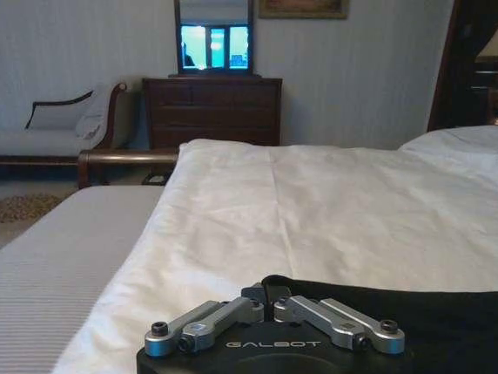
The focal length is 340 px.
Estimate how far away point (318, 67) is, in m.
3.20
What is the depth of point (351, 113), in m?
3.37
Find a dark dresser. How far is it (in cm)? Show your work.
Pixel: (187, 108)
Edges: (146, 113), (279, 109)
Apparent span = √((279 − 146)² + (113 − 109)²) = 133 px
Physical span ≈ 111.8 cm
Distance = focal length × physical span ÷ apparent span = 340 × 111.8 ÷ 133 = 285.8 cm
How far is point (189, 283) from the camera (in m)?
0.53
